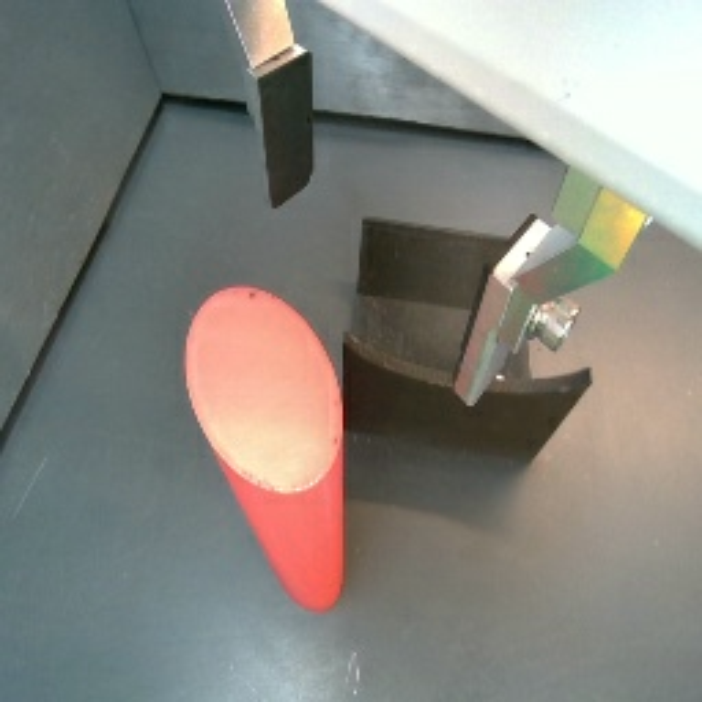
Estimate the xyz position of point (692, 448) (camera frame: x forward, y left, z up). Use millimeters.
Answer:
(269, -221, -45)

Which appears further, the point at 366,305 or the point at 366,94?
the point at 366,94

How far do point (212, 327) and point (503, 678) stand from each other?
7.94 inches

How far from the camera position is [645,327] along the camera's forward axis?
0.306 m

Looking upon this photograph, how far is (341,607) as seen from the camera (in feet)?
0.761

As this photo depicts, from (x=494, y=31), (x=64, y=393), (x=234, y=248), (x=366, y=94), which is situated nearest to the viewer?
(x=494, y=31)

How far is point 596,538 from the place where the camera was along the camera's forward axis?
247 millimetres

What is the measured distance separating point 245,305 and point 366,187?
258mm

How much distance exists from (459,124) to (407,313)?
0.533 feet

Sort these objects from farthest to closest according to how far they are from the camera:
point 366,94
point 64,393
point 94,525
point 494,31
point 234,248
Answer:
point 366,94, point 234,248, point 64,393, point 94,525, point 494,31

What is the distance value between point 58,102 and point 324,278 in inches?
8.92

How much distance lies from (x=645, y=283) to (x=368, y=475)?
0.241 metres

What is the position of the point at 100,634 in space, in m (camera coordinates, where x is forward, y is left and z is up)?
(0.225, 0.129, -0.112)

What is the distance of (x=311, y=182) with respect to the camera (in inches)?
14.31

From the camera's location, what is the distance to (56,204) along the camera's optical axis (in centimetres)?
31.1

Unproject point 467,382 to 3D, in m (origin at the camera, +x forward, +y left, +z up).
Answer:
(0.131, -0.038, -0.007)

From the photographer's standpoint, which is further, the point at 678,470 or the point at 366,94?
the point at 366,94

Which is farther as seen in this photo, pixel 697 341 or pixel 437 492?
pixel 697 341

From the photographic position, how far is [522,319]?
110mm

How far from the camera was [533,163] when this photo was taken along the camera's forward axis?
375mm

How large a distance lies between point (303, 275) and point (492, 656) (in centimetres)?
22.0

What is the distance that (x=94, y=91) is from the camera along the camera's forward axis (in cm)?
34.8

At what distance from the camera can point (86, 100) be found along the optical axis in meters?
0.342
